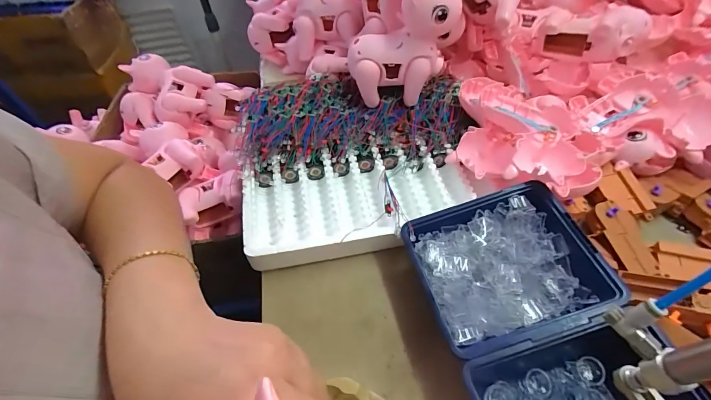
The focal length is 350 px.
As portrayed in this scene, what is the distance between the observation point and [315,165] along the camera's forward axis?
0.45 m

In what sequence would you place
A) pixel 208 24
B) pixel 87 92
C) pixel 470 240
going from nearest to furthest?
pixel 470 240 → pixel 87 92 → pixel 208 24

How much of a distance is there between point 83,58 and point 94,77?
61 millimetres

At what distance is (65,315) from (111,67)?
1.32m

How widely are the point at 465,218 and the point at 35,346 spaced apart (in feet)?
1.13

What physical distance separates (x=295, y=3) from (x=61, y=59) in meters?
0.95

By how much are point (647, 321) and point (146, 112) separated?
0.73 metres

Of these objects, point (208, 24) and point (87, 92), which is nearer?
point (87, 92)

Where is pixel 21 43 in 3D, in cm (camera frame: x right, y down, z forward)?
(-103.1, -48.2, 107.9)

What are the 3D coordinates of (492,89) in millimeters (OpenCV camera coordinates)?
(178, -144, 453)

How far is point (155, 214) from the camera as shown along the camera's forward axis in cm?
28.8

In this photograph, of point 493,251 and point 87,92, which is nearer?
point 493,251

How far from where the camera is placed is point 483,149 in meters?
0.45

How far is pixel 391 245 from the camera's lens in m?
0.41

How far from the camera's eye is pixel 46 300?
0.614ft

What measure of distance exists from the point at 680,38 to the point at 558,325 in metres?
0.56

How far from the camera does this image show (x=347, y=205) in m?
0.45

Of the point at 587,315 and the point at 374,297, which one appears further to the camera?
the point at 374,297

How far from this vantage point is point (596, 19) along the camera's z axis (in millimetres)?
491

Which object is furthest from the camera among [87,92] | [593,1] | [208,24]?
[208,24]

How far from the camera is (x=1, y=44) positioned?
1.09 m

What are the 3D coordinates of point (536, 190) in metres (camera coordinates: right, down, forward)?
(0.197, -0.011, 0.381)

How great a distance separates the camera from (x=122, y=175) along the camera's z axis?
301mm
